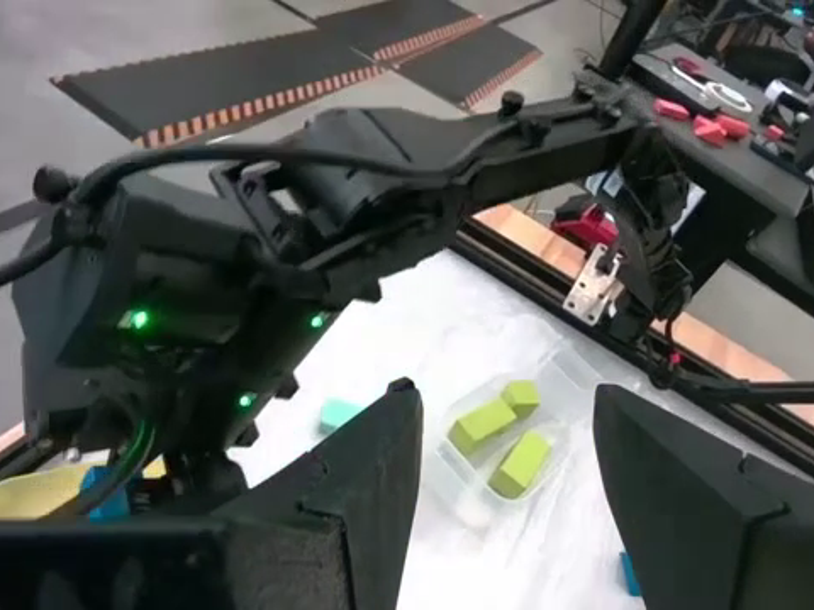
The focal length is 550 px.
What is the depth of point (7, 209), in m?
1.563
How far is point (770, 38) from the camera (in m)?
3.241
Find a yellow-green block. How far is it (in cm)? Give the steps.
Location: (521, 465)
Edge pixels: (501, 493), (543, 437)
Size in pixels = √((543 − 501)² + (493 − 437)²) = 70 px
True size ≈ 6.8 cm
Depth = focal length × true size ÷ size in pixels = 550 × 6.8 ÷ 70 = 53.4 cm
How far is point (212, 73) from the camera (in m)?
2.336
